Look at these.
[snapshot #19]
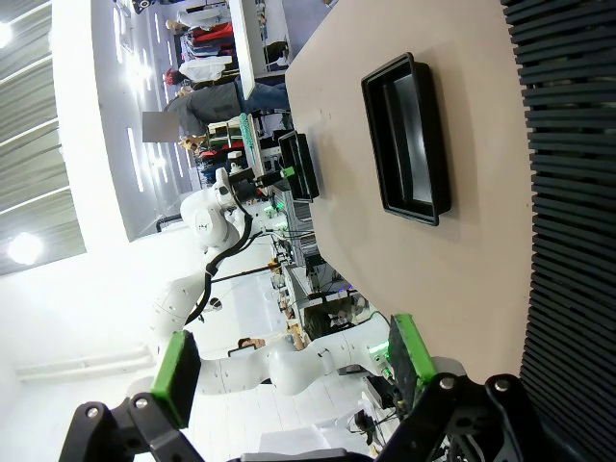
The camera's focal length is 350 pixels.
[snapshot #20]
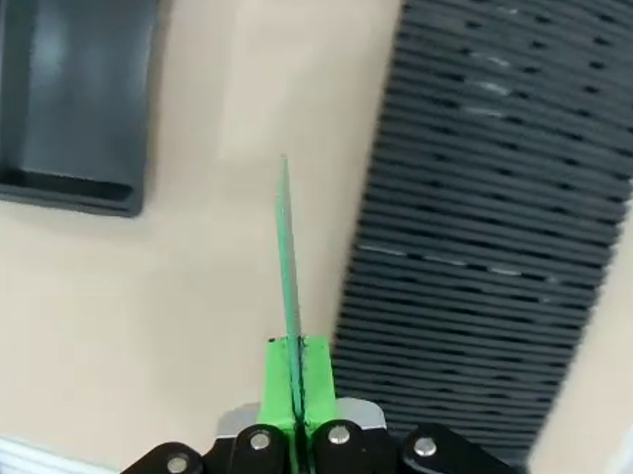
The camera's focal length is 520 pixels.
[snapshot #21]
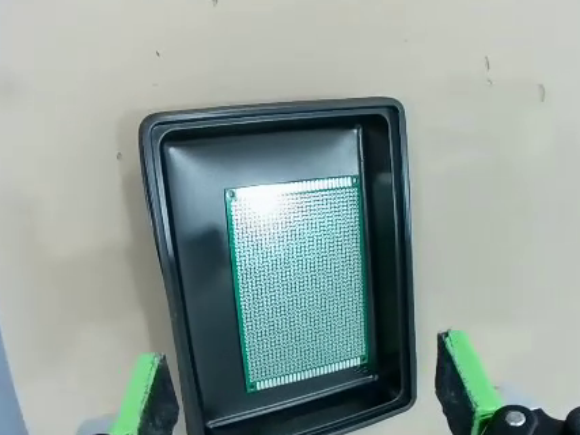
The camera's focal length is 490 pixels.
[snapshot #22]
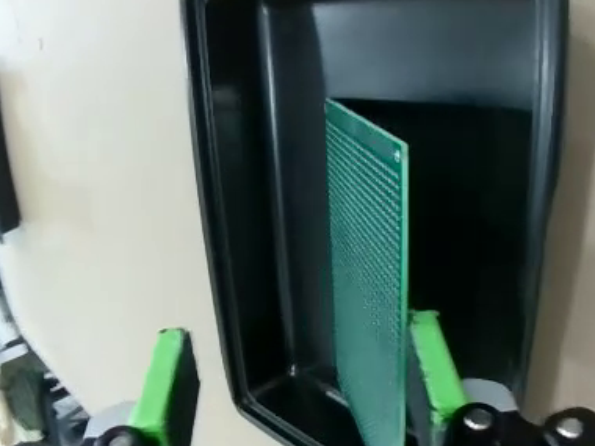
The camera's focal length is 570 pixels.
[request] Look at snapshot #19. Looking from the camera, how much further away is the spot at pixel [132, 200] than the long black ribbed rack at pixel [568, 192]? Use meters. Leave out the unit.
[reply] 4.14
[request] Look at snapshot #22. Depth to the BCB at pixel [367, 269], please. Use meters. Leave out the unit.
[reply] 0.17
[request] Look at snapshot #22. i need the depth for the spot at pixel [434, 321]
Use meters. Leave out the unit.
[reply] 0.14
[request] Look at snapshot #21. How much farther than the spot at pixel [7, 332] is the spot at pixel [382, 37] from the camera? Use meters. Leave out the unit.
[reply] 0.05
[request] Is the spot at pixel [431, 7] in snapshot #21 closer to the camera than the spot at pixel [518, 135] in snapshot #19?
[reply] No.
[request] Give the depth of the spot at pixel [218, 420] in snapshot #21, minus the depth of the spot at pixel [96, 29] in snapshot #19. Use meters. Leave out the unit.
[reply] -2.95
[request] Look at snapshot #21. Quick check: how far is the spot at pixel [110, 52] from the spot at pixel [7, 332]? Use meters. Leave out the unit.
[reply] 0.15
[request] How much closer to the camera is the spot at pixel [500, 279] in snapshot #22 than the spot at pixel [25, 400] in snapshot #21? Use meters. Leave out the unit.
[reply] 0.07
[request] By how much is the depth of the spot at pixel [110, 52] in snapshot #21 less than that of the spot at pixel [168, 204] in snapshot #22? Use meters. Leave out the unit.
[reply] 0.08
